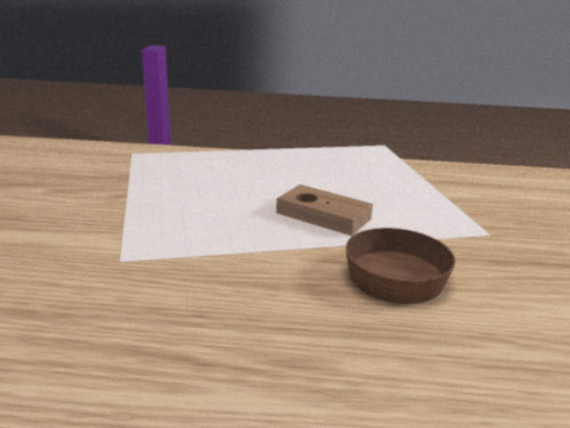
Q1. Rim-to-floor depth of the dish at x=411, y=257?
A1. 1.9 cm

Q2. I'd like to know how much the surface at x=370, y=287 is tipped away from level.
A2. 76°

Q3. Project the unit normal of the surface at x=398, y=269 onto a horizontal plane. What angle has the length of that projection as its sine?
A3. 0°

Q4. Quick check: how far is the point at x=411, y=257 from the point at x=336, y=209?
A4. 7.9 cm

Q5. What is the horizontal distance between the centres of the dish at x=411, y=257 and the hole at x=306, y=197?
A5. 12.1 cm

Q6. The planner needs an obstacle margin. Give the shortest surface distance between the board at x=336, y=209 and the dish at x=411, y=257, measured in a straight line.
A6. 2.9 cm

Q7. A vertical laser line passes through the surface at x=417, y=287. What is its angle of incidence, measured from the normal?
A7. 78°

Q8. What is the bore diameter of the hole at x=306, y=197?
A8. 2.0 cm

